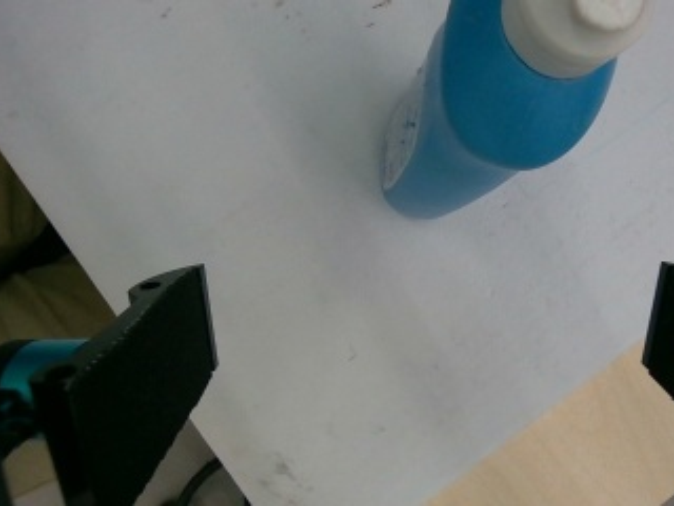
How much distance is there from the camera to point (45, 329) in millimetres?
397

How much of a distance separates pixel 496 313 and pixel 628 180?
0.127 m

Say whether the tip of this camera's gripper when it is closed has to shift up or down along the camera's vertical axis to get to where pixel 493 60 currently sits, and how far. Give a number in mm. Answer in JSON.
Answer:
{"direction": "up", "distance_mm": 58}

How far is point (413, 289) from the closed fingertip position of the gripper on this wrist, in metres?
0.171

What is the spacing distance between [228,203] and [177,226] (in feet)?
0.105

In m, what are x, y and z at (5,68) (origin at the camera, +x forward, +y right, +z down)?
(0.278, -0.189, -0.106)

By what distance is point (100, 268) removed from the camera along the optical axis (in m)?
0.275

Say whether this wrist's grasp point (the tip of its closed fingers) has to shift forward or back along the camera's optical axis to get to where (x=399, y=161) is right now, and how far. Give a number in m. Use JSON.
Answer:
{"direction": "forward", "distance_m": 0.104}

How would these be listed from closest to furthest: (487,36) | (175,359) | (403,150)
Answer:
(175,359) < (487,36) < (403,150)

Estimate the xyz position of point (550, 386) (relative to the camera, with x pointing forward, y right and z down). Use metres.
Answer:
(0.280, 0.137, 0.086)

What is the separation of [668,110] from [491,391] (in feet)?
0.731

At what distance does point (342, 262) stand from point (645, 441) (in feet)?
0.778

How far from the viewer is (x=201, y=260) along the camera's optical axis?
277 mm

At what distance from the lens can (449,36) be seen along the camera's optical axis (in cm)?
12.5

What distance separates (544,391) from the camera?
0.280 meters

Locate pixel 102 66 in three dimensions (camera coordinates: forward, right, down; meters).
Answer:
(0.280, -0.137, -0.109)

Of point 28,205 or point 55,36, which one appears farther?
point 28,205

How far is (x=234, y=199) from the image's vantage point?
27.8 cm

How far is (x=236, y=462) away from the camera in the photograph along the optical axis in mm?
273

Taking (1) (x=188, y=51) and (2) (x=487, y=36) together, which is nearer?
(2) (x=487, y=36)

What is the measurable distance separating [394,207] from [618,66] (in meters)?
0.181

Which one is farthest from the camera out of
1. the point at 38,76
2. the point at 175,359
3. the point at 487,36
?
the point at 38,76

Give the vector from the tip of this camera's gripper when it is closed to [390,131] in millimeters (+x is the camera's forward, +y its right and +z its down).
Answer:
(142, 11, -76)

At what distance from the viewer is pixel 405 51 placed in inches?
11.17

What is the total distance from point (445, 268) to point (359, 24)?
6.35 inches

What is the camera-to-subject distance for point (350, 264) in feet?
0.914

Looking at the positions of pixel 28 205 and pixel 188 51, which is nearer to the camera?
pixel 188 51
